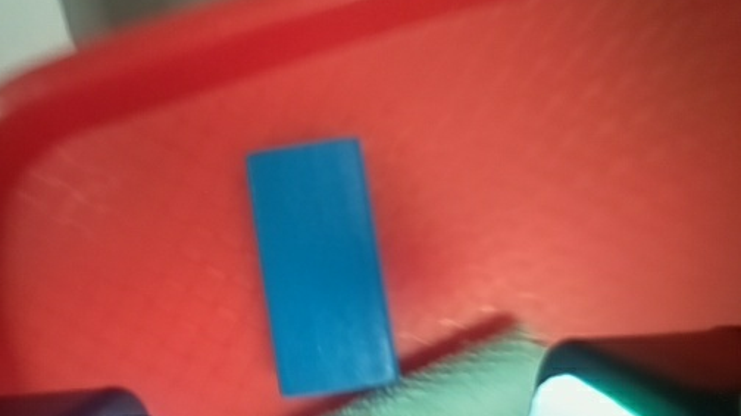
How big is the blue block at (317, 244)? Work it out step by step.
Actual span ≈ 6.3 cm
Edges: (302, 146), (341, 392)
Apparent span = √((341 - 302)² + (392 - 146)²) = 249 px
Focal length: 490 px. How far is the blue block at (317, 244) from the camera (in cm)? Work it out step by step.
Distance from the camera = focal length × actual span / apparent span = 490 × 6.3 / 249 = 12.4 cm
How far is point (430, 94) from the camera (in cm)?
13.3
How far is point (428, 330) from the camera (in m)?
0.13
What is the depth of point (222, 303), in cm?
12.9
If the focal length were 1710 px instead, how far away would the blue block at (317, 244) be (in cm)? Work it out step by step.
Distance from the camera = focal length × actual span / apparent span = 1710 × 6.3 / 249 = 43.3 cm
